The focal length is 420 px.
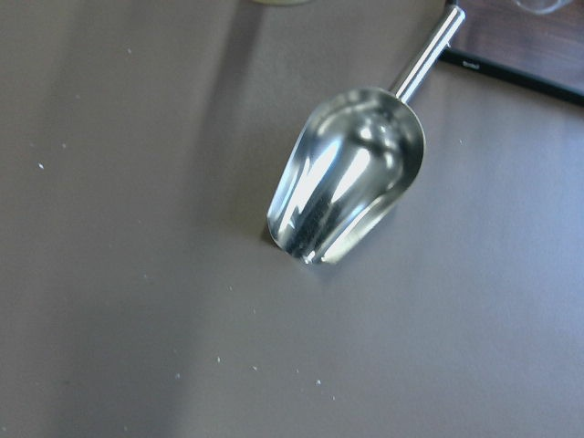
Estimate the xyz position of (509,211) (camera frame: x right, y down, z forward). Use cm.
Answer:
(19.4, -0.6, 37.9)

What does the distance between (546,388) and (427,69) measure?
28.7 cm

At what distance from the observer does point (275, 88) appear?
0.365 m

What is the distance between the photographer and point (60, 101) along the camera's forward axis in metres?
0.337

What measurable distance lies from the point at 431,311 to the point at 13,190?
0.347m

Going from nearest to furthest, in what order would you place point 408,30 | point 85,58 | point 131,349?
point 131,349
point 85,58
point 408,30

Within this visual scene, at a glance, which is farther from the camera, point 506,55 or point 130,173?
point 506,55

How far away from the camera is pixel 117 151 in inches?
13.29

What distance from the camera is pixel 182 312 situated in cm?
32.6

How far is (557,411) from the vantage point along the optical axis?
0.358 m

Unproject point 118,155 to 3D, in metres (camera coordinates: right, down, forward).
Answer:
(-0.140, -0.050, 0.337)

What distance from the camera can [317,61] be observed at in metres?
0.374

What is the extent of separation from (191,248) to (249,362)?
10.0 centimetres

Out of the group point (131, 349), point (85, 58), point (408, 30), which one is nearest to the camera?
point (131, 349)

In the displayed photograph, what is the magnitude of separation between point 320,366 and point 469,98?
275mm

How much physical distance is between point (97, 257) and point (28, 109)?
5.13 inches

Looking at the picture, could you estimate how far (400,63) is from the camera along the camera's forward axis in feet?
1.264

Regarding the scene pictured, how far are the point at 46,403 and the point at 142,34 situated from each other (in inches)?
11.74

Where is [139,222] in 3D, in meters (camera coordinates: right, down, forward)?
(-0.121, 0.004, 0.332)

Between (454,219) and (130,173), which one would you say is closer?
(130,173)

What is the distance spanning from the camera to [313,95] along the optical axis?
0.369 meters

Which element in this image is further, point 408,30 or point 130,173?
point 408,30

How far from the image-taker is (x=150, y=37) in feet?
1.166
